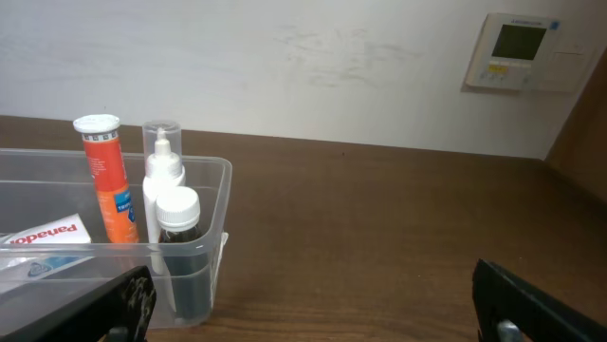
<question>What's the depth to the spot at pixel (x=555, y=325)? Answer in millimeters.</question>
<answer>60 millimeters</answer>
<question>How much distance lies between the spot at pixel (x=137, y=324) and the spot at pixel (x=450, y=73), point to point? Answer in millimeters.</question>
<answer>619 millimeters</answer>
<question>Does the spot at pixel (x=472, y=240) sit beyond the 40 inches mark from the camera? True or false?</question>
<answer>false</answer>
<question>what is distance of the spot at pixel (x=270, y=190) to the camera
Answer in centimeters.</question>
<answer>44.7 centimeters</answer>
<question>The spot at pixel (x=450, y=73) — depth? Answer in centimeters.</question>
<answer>56.4 centimeters</answer>
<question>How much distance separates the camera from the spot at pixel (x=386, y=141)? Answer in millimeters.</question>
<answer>631 millimeters</answer>
